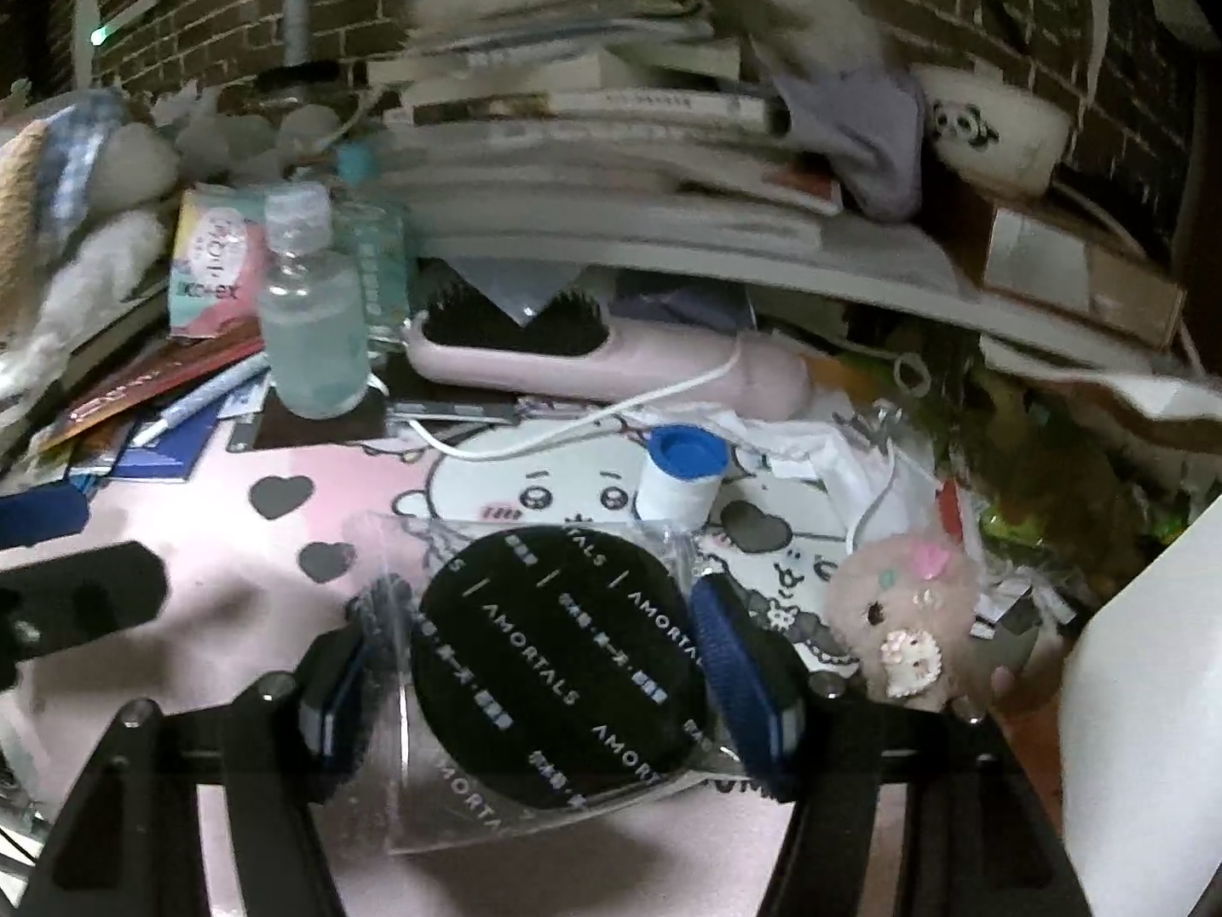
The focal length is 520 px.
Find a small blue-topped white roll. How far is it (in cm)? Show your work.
Pixel: (688, 461)
Endpoints: (644, 467), (720, 484)
Span in the image = sqrt((720 - 644)^2 + (484 - 467)^2) = 78 px
Physical span: about 2.7 cm
Depth = focal length * physical span / span in the image = 520 * 2.7 / 78 = 18.0 cm
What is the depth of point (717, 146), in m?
0.238
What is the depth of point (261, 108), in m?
0.384
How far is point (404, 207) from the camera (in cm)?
25.2
